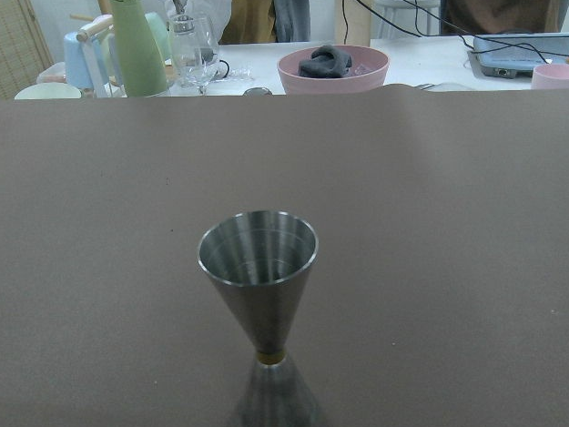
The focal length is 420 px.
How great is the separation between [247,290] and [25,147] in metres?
0.50

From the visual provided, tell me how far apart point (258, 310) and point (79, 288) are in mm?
215

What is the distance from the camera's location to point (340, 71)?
691 millimetres

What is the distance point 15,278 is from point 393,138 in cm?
39.1

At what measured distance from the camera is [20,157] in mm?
506

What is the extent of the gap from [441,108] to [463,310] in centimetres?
33.3

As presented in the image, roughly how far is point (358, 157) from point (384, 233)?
0.416 ft

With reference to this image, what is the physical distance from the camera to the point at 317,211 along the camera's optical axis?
1.241 feet

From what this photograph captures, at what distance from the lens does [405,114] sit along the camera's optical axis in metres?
0.53

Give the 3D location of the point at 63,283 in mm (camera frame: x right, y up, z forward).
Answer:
(-170, -54, 324)

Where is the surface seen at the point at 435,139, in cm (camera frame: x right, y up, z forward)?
(16.7, 8.2, 47.1)

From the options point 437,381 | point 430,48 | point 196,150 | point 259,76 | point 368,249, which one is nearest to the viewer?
point 437,381

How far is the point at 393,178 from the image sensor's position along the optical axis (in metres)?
0.41

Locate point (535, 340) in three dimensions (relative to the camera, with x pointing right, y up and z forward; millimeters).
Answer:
(152, -77, 256)

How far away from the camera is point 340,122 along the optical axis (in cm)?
52.2

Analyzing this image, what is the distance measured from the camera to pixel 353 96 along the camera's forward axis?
585 mm

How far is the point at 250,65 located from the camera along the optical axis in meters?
1.07

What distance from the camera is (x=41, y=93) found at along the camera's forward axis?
31.40 inches

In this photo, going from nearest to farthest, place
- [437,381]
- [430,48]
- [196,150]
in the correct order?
[437,381] → [196,150] → [430,48]

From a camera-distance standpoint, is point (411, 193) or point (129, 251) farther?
point (411, 193)

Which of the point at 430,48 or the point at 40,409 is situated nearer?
the point at 40,409

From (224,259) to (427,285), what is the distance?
173 millimetres

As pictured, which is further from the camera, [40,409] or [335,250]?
[335,250]
